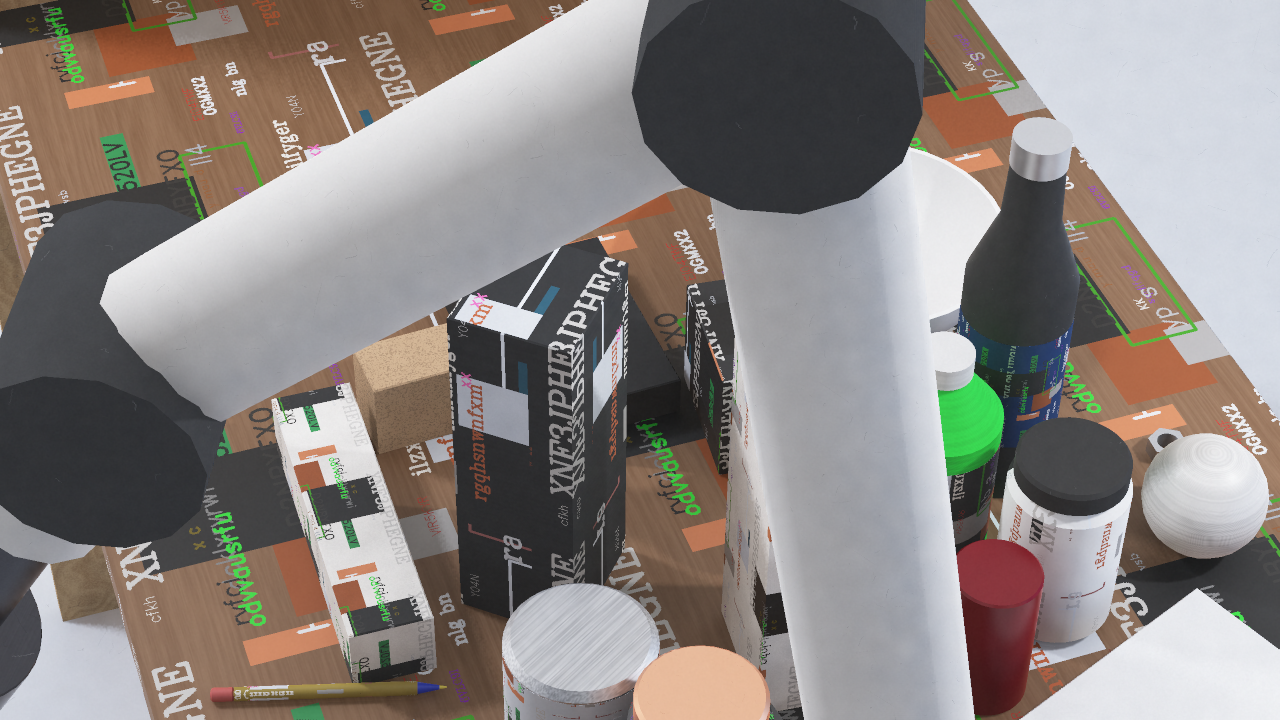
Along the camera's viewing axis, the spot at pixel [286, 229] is 2.7 feet out.
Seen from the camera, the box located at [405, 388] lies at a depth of 4.8 feet.
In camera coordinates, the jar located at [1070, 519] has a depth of 4.4 feet.
